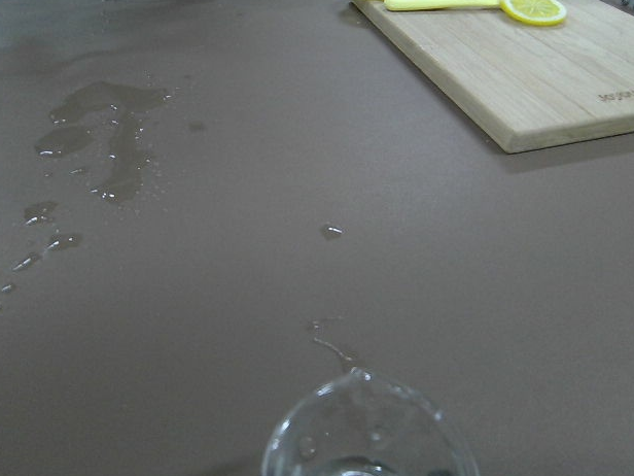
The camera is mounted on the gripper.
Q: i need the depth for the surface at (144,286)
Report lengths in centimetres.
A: 23.6 centimetres
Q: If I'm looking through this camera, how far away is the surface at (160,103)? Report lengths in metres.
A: 0.371 metres
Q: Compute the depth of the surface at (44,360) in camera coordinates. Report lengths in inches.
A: 8.1 inches
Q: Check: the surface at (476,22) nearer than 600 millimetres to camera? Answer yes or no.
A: yes
